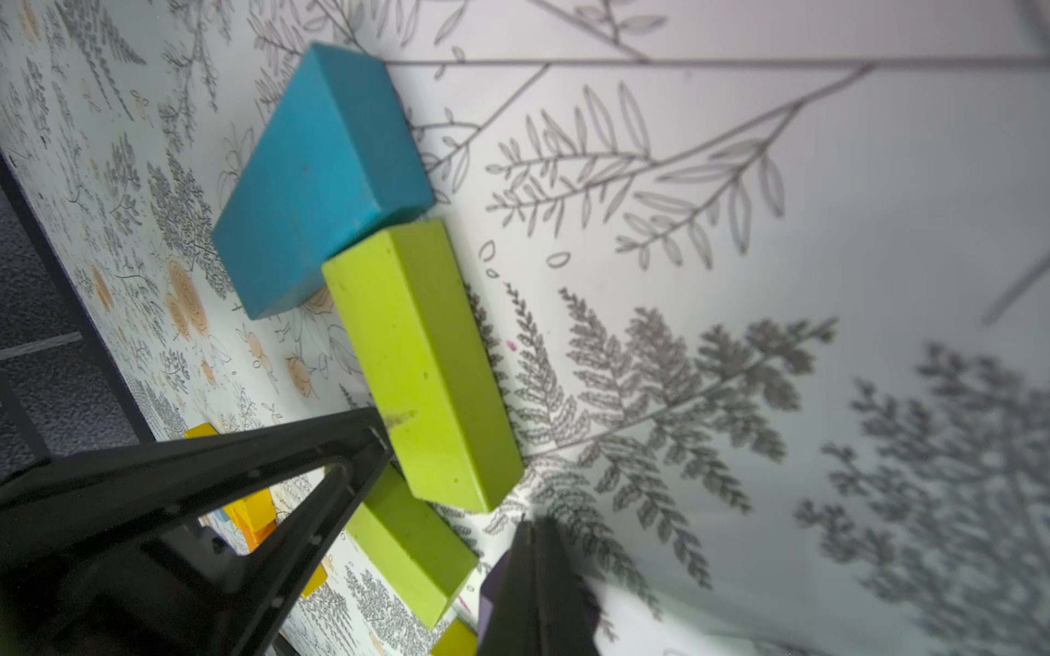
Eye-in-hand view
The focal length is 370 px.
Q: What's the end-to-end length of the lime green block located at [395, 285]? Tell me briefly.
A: close to 6 cm
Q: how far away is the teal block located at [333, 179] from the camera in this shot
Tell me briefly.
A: About 7 cm.
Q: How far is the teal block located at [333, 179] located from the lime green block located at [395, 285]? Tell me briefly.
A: About 2 cm, straight-line.
